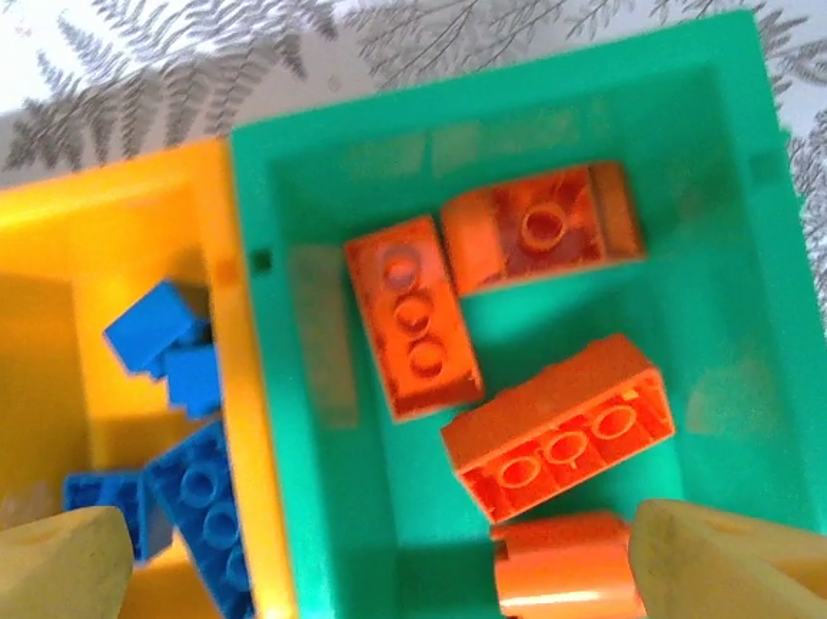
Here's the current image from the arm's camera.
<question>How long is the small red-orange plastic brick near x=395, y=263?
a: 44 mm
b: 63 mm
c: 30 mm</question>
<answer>b</answer>
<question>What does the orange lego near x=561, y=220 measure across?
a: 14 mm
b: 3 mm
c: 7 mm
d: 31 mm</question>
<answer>d</answer>
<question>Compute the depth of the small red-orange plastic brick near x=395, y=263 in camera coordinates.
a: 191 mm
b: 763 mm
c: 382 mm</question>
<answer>a</answer>
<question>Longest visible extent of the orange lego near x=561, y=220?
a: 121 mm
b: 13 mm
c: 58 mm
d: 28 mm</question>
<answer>c</answer>
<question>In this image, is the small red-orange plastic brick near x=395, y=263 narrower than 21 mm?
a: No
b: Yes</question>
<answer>a</answer>
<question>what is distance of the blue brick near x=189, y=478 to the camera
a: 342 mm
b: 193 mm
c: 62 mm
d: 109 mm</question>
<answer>b</answer>
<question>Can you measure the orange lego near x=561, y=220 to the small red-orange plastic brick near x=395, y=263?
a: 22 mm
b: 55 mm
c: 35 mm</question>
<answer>b</answer>
